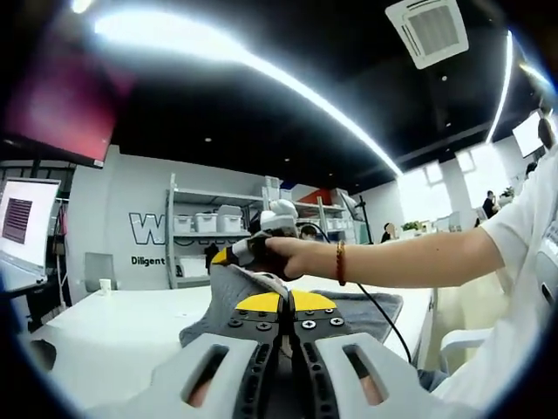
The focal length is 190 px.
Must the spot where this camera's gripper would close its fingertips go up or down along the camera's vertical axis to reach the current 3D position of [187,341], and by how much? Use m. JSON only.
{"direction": "down", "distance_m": 0.217}

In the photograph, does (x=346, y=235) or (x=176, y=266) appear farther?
(x=346, y=235)

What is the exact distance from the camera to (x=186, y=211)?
260.0cm

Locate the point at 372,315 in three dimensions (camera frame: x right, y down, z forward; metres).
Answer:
(0.208, 0.243, 0.334)

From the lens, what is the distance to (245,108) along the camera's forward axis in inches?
88.11

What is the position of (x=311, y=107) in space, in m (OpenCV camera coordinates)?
(0.442, -1.497, 2.423)

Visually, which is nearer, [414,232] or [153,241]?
[153,241]

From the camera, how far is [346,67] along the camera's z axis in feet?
5.770

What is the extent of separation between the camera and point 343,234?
466.8 centimetres

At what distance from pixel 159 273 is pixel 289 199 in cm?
258.0

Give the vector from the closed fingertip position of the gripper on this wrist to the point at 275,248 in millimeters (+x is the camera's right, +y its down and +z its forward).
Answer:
(-9, 19, 197)

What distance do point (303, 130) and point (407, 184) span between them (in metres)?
4.045

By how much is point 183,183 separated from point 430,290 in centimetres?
322.6

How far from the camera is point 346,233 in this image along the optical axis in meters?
4.677

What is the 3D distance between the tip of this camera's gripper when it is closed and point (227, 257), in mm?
234

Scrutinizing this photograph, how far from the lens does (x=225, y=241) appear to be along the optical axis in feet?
9.977

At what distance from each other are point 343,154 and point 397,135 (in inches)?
51.95

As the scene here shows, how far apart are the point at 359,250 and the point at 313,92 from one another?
6.811 ft

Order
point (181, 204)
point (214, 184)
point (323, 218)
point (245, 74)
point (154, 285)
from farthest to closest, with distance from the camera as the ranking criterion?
point (323, 218)
point (214, 184)
point (181, 204)
point (154, 285)
point (245, 74)

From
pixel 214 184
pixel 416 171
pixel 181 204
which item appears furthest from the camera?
pixel 416 171

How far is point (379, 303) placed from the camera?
0.395m

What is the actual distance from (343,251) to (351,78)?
2641mm

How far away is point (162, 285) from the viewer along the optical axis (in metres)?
2.103

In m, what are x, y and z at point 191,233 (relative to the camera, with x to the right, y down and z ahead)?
(-1.119, 0.302, 2.083)

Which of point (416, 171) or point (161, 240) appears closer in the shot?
point (161, 240)

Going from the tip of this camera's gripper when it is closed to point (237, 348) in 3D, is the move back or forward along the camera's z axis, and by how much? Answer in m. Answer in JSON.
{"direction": "back", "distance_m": 0.073}

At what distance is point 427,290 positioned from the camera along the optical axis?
365mm
